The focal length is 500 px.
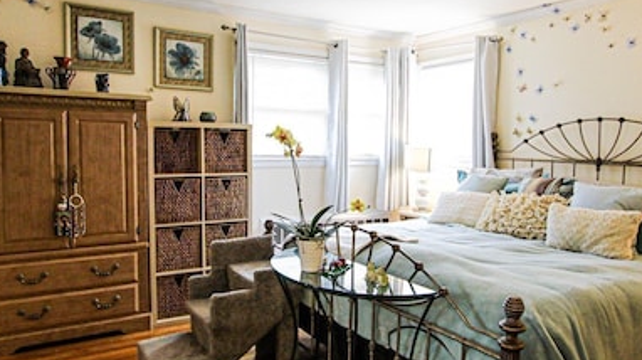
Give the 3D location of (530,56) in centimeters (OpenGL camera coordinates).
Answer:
(178, 105, -412)

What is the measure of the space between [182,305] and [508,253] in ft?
8.27

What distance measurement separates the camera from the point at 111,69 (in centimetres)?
404

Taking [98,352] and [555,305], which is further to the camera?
[98,352]

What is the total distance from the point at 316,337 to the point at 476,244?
3.66 ft

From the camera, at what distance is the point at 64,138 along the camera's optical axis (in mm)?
3472

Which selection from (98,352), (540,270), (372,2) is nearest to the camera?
(540,270)

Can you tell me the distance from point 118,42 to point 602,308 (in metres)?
3.79

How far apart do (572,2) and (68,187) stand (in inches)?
155

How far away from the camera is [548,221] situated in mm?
2929

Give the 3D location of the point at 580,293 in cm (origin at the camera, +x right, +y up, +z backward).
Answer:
(105, -46, -196)

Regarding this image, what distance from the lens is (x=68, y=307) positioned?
3512mm

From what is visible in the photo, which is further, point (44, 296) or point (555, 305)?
point (44, 296)

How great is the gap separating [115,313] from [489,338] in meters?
2.79

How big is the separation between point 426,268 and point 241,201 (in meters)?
2.18

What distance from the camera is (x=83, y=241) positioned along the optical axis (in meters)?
3.56

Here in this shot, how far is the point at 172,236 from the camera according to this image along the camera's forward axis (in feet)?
12.9

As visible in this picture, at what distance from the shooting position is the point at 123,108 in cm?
364

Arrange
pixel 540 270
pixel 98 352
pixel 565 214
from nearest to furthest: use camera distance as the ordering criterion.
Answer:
pixel 540 270
pixel 565 214
pixel 98 352

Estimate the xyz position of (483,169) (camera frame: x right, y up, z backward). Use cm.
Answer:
(142, 10, -427)

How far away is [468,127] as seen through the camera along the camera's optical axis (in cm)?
480

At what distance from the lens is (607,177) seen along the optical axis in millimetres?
3635

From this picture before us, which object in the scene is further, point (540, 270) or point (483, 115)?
point (483, 115)
